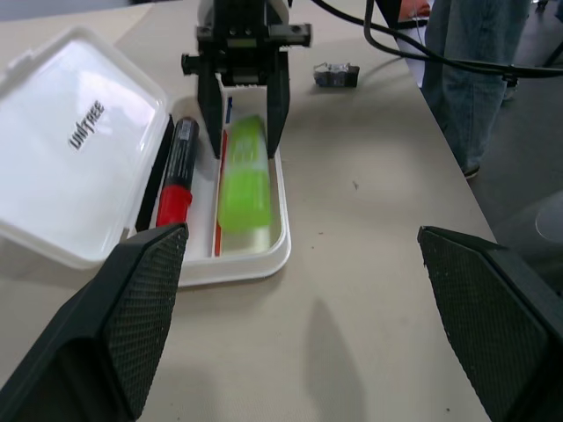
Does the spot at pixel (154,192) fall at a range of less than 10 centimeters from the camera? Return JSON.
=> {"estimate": false}
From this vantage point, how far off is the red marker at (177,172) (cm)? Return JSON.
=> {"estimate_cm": 23.2}
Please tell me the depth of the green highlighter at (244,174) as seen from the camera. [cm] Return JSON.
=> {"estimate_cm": 21.5}
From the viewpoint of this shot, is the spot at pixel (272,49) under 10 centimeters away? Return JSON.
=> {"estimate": false}
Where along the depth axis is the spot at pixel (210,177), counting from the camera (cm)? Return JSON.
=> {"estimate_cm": 25.8}
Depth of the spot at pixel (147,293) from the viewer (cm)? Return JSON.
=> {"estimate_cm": 7.2}
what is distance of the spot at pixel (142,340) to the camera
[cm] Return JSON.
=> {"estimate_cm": 7.0}
